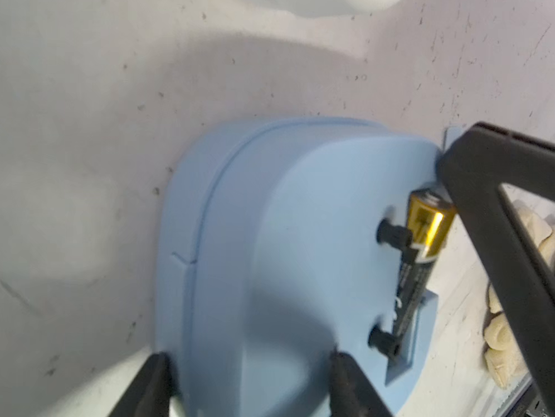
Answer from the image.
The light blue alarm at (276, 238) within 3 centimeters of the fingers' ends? no
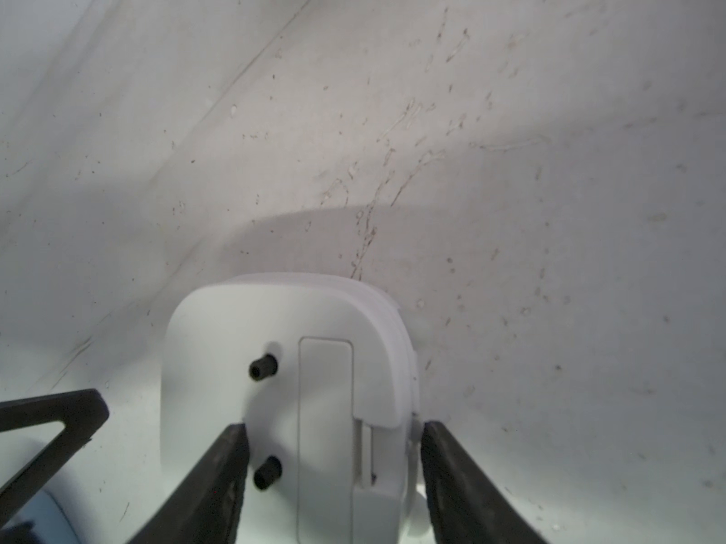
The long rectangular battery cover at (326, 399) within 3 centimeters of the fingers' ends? yes
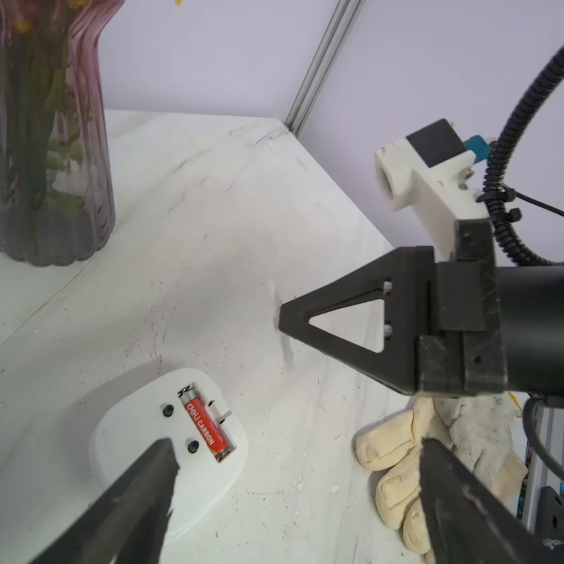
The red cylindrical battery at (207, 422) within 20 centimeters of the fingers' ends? yes
